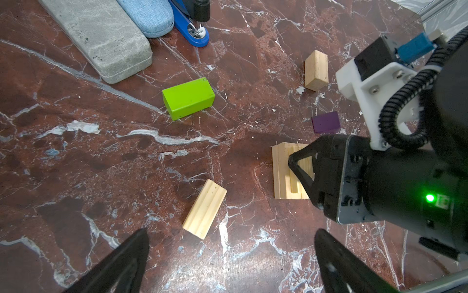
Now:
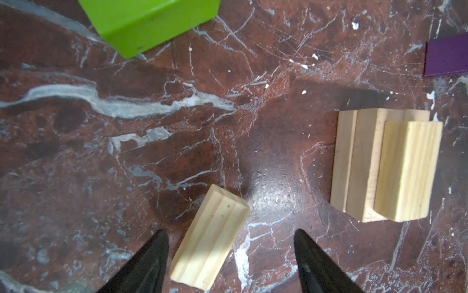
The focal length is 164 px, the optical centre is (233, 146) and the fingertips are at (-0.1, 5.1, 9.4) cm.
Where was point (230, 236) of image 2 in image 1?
[216, 205]
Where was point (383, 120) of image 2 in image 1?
[287, 147]
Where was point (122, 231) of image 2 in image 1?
[157, 202]
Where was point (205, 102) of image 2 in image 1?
[205, 139]
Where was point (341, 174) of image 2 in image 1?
[276, 178]
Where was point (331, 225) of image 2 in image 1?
[278, 213]
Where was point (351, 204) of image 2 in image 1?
[281, 192]
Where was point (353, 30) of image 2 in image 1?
[273, 112]
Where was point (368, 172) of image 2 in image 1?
[285, 172]
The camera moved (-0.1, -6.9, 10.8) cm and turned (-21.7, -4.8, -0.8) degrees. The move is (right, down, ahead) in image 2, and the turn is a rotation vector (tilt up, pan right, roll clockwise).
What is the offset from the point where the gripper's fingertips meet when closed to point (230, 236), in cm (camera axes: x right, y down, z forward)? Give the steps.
In image 1: (216, 205)
Lens distortion: small
Corrected for the turn = (216, 205) rotated by (21.7, 4.8, 0.8) degrees = (230, 140)
Disparity in y = 140 − 236 = -96 px
Pixels from centre = 140 − 146 = -6 px
Depth = (focal length × move down − pixels from centre × move ahead) ÷ disparity = (164 × (-6.9) − (-6) × 10.8) ÷ (-96) = (-1131.6 − (-64.8)) ÷ (-96) = -1066.8 ÷ (-96) = 11.1 cm
Right of the camera ≈ -0.2 cm
Down from the camera ≈ 5.7 cm
From the fingertips = (right, down, depth) − fingertips = (-0.2, 5.7, 11.1) − (-0.1, 5.1, 9.4) = (-0.1, 0.6, 1.7) cm
Between the fingers? maybe
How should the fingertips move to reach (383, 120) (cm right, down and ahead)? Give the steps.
In image 1: (287, 147)
Lens distortion: small
Corrected for the turn = (287, 147) rotated by (21.7, 4.8, 0.8) degrees = (308, 82)
Disparity in x = 308 − 383 = -75 px
Pixels from centre = 308 − 233 = 75 px
Depth = (focal length × move right − pixels from centre × move ahead) ÷ disparity = (164 × (-0.1) − 75 × 10.8) ÷ (-75) = (-16.4 − 810) ÷ (-75) = -826.4 ÷ (-75) = 11.0 cm
Right of the camera = (x − centre x) × depth ÷ focal length = (383 − 233) × 11.0 ÷ 164 = 10.1 cm
Down from the camera = (y − centre y) × depth ÷ focal length = (120 − 146) × 11.0 ÷ 164 = -1.7 cm
From the fingertips = (right, down, depth) − fingertips = (10.1, -1.7, 11.0) − (-0.1, 5.1, 9.4) = (10.2, -6.8, 1.6) cm
Between the fingers? no
